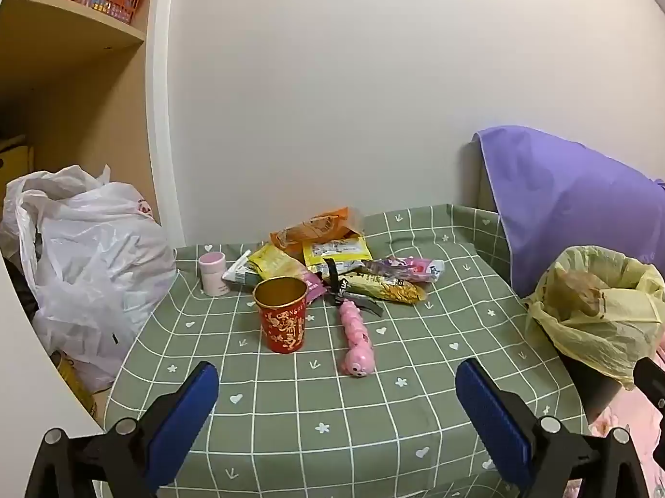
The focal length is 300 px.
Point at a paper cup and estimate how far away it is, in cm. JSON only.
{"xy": [285, 308], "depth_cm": 33.3}
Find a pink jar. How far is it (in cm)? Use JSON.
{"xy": [210, 262], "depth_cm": 47.1}
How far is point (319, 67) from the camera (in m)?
0.412
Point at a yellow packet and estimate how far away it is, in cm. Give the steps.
Location: (385, 288)
Edge pixels: (347, 281), (426, 295)
Size in pixels = √((426 − 347)² + (295 − 281)²) = 80 px
Physical size ≈ 12.7 cm
Depth = focal length × physical size ÷ size in pixels = 300 × 12.7 ÷ 80 = 47.6 cm
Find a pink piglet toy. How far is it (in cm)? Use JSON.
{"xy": [358, 362], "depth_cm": 32.7}
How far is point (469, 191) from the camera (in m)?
0.562
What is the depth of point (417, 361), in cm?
36.1
